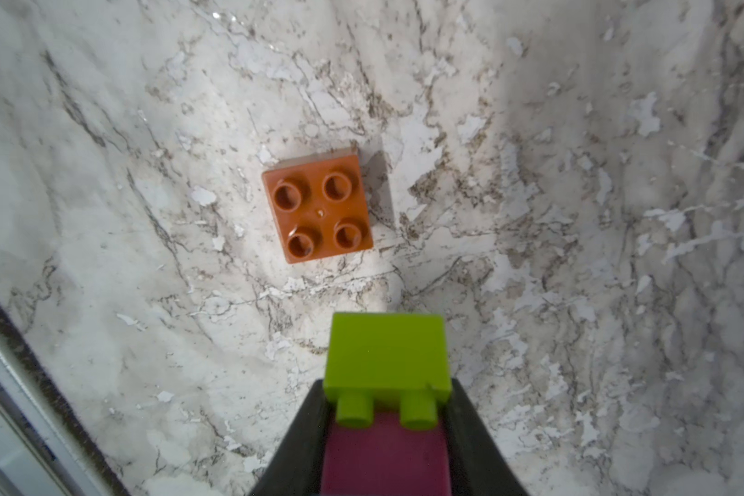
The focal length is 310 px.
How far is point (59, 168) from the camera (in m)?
0.115
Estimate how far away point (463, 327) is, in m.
0.147
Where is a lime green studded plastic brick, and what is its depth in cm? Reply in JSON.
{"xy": [389, 354], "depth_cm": 8.1}
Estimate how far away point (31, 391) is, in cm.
14.4
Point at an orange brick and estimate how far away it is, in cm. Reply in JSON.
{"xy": [313, 186], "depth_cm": 10.0}
